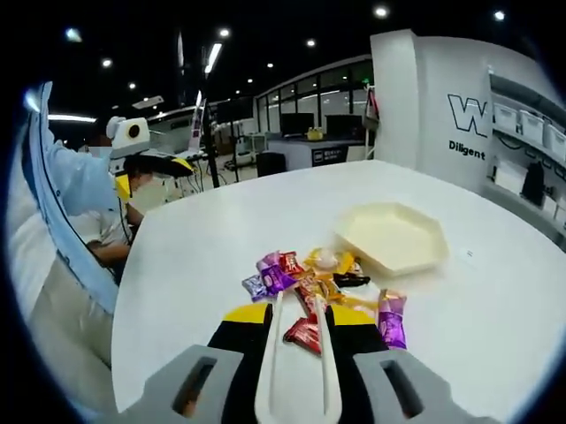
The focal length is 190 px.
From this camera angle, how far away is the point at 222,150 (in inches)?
163.47

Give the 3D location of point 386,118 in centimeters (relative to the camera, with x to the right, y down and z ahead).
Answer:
(123.8, -136.2, 200.1)

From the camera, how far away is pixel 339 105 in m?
3.33

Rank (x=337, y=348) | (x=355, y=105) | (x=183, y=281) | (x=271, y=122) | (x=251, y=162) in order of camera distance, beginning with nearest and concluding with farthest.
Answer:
(x=337, y=348)
(x=183, y=281)
(x=355, y=105)
(x=251, y=162)
(x=271, y=122)

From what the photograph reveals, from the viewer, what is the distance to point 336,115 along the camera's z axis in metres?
3.08

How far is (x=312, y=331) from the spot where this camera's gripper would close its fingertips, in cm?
6.9

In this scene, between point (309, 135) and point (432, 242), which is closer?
point (432, 242)

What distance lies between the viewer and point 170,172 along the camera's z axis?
0.24 meters

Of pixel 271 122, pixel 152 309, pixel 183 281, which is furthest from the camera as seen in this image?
pixel 271 122

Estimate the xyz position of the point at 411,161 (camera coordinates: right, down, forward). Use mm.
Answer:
(1498, -760, 1956)

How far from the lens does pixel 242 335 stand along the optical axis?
67 mm

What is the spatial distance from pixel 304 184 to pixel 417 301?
0.50 metres

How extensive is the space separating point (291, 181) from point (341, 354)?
0.62 metres

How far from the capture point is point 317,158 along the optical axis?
2.18 m

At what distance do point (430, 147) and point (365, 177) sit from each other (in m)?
2.06

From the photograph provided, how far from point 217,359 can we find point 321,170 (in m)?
0.79

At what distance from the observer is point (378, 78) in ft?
5.92

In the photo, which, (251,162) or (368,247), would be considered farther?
(251,162)

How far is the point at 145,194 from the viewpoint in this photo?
306.3cm

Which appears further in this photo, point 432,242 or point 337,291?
point 432,242

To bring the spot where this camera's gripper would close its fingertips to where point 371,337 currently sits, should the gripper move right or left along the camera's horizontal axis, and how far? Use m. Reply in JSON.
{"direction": "right", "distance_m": 0.024}

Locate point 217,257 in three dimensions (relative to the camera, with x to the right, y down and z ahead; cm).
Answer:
(-13.3, 6.4, 30.0)

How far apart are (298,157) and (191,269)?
7.418ft

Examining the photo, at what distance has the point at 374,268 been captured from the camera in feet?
0.81

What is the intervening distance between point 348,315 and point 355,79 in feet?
13.15

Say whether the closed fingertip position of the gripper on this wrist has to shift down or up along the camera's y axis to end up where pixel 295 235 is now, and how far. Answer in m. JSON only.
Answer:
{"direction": "up", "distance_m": 0.028}

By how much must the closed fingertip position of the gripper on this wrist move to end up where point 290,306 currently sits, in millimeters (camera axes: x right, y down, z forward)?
(-16, 49, 85)
